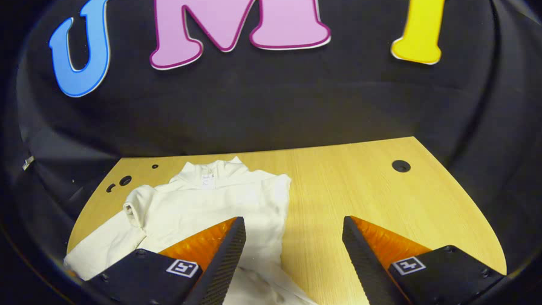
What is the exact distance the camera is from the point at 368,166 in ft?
1.526

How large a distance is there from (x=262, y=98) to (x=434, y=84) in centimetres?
49.8

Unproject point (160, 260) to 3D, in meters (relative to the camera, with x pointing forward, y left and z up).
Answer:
(0.074, 0.058, -0.065)

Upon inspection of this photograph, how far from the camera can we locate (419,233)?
10.64 inches

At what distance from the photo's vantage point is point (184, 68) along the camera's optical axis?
0.345 m

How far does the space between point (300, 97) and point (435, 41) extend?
1.351 ft

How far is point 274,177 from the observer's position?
0.442 metres

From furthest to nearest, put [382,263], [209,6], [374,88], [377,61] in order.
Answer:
[374,88] > [377,61] > [209,6] > [382,263]

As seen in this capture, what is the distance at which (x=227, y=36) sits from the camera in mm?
299

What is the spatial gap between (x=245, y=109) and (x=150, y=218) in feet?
1.194

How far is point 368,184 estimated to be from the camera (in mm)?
414

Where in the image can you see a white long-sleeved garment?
(212, 204)

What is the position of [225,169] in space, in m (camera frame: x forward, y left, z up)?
(0.516, 0.124, -0.054)

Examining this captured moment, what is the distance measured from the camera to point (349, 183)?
16.92 inches

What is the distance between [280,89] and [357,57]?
0.193m

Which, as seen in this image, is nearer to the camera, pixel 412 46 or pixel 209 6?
pixel 209 6

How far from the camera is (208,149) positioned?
22.28 inches

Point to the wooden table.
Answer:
[381, 192]

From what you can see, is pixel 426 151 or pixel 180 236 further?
pixel 426 151
